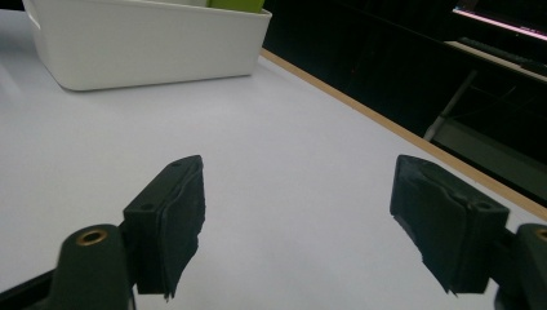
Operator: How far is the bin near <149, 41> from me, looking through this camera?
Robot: 30.0 centimetres
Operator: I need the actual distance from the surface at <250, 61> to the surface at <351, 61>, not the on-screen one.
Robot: 124.0 centimetres
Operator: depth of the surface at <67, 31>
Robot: 24.8 centimetres
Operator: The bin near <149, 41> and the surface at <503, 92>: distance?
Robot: 182.4 centimetres
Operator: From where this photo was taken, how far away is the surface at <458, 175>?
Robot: 40.8 centimetres
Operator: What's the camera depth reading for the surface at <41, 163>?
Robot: 20.7 centimetres
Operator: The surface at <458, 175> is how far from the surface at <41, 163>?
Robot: 48.8 centimetres
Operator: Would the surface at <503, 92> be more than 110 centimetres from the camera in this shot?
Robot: yes
